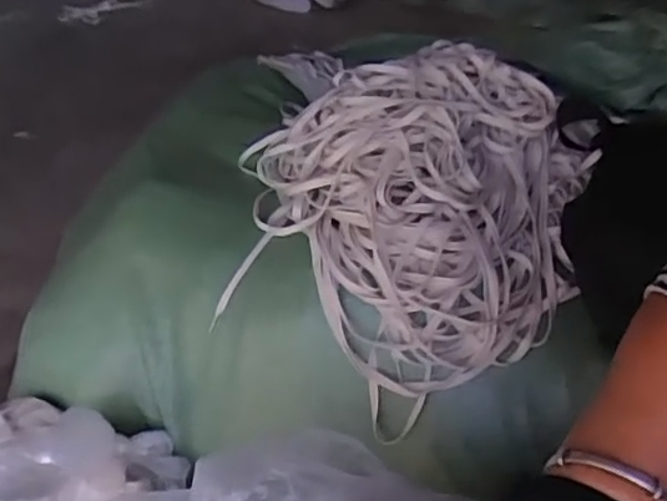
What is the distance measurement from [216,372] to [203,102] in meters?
0.474

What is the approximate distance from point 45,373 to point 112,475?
21.8 cm

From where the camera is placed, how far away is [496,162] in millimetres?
707

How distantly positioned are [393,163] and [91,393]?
416mm

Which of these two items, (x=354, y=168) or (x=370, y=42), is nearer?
(x=354, y=168)

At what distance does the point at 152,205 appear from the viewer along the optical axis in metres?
0.774

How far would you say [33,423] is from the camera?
715 millimetres

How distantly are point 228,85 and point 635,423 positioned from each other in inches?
34.41

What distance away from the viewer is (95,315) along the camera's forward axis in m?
0.778

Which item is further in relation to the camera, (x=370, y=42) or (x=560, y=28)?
(x=370, y=42)

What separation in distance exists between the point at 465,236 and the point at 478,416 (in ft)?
0.525

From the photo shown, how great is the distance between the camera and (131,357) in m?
0.749

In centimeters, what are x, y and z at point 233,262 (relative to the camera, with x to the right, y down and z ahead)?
(-9.8, 1.2, 70.2)

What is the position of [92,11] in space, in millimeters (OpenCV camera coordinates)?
(-868, -862, 2583)

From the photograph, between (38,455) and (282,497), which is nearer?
(282,497)

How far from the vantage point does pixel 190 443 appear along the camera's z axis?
2.355ft

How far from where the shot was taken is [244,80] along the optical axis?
111.1 centimetres

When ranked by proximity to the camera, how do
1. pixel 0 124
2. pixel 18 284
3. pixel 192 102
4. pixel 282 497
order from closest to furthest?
pixel 282 497 → pixel 192 102 → pixel 18 284 → pixel 0 124

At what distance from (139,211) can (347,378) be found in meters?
0.298

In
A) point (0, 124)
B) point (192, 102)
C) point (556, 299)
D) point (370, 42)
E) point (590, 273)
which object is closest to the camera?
point (556, 299)

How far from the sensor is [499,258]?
0.644 m

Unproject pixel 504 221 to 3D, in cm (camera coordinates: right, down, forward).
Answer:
(16.2, -2.8, 67.1)

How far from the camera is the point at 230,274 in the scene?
69.6cm
